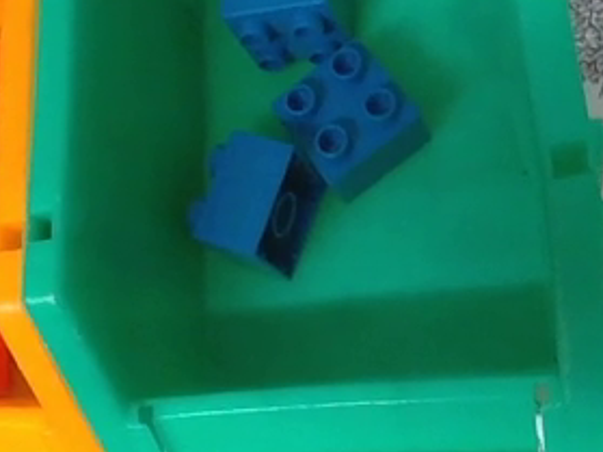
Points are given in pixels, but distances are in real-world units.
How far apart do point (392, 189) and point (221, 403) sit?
0.083 metres

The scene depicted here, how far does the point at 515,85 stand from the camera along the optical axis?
0.242m

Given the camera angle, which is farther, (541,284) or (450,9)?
(450,9)

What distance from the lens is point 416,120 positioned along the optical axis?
9.02 inches

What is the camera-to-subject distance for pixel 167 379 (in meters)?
0.220

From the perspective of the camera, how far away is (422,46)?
0.830ft

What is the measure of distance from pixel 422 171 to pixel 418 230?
0.017 meters

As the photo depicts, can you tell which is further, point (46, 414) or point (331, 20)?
point (331, 20)

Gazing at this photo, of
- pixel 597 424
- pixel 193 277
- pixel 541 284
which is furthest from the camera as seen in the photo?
pixel 193 277

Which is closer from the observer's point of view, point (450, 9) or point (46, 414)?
point (46, 414)

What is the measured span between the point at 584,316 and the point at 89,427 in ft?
0.391

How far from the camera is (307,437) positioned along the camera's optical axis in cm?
19.7

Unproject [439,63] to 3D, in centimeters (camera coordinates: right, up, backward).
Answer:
(4.1, 4.8, -25.0)

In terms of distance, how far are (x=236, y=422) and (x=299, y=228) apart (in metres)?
0.066

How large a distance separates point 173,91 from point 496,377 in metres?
0.126

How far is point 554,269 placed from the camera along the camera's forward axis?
0.508 feet

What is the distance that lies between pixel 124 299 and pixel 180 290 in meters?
0.032

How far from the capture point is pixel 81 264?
18.8 centimetres

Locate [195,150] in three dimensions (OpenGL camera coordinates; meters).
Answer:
(-0.032, 0.023, -0.258)

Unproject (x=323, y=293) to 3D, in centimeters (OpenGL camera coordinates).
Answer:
(0.6, -1.9, -24.2)

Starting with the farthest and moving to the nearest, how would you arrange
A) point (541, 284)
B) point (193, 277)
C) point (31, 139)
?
point (193, 277) → point (541, 284) → point (31, 139)

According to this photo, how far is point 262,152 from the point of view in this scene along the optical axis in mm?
225

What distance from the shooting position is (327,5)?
23.3cm
